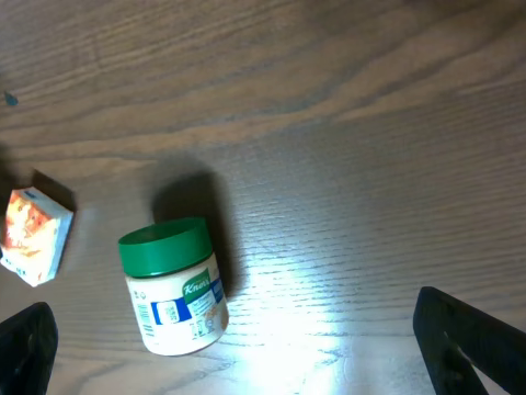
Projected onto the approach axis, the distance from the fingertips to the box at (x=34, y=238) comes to 18.4 cm.
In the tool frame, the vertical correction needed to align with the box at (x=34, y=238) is 8.6 cm down.
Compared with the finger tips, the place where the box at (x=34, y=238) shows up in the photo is higher.
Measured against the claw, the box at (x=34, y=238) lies left.
